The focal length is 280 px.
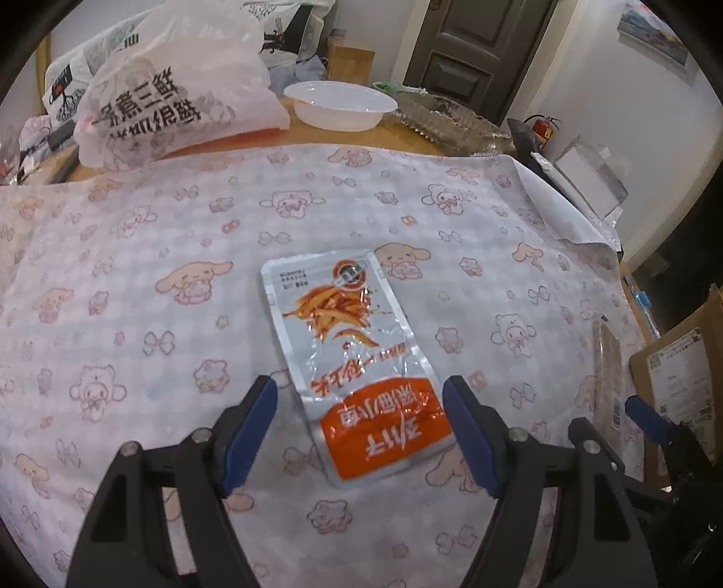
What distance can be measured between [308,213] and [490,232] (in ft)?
0.515

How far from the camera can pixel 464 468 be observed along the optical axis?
11.6 cm

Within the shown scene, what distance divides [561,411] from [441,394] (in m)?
0.101

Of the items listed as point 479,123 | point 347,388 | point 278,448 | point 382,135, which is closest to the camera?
point 278,448

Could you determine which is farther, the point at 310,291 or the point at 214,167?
the point at 214,167

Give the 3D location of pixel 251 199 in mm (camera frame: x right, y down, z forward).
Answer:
(-81, -79, 183)

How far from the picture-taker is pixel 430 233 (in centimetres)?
20.1

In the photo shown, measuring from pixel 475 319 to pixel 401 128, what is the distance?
0.285 m

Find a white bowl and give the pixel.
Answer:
(341, 104)

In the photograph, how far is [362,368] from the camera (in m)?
0.133

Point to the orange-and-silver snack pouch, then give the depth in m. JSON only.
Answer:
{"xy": [356, 367], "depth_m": 0.133}

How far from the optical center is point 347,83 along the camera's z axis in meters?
0.300

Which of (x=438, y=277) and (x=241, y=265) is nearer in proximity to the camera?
(x=241, y=265)

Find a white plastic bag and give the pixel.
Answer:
(176, 86)

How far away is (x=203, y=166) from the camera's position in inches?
7.67

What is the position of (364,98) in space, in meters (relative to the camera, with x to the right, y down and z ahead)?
(0.005, -0.274, 0.292)

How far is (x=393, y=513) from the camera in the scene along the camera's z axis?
99 mm

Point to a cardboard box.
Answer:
[678, 362]

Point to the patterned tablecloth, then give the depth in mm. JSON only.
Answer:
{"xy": [135, 253], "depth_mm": 140}

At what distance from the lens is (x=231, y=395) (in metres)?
0.114

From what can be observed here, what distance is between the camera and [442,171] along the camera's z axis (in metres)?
0.261

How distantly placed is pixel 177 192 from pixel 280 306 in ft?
0.470
